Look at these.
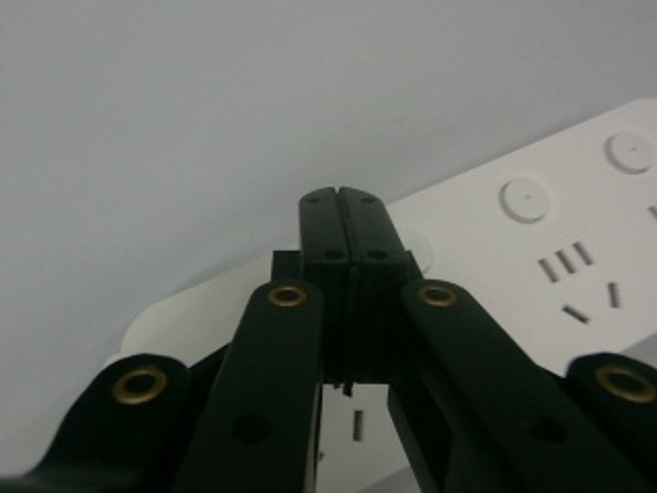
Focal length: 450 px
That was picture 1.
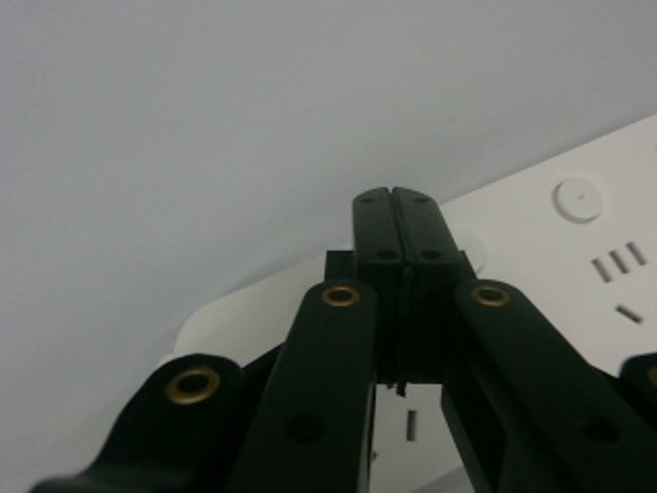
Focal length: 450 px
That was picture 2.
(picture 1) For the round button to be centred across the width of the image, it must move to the left.
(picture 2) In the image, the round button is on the right.
